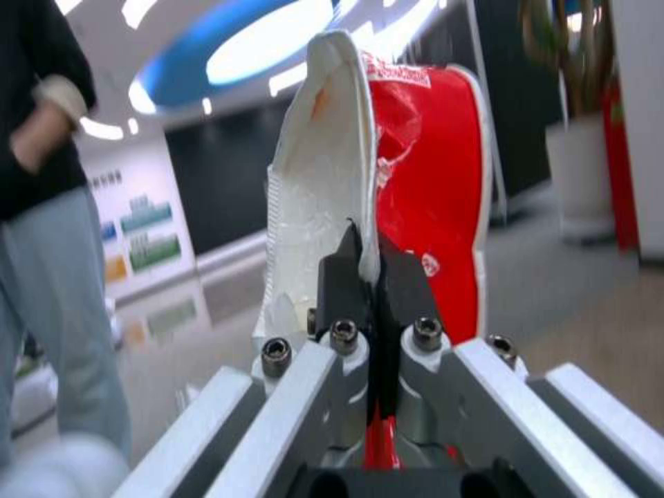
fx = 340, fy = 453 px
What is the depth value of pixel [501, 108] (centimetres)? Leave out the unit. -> 236.0
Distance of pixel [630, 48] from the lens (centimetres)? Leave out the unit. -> 121.4
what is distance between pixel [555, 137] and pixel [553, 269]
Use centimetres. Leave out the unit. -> 57.9
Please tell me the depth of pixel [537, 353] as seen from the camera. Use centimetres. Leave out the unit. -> 106.1
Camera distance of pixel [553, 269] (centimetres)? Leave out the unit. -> 149.1
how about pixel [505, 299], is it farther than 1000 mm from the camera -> yep
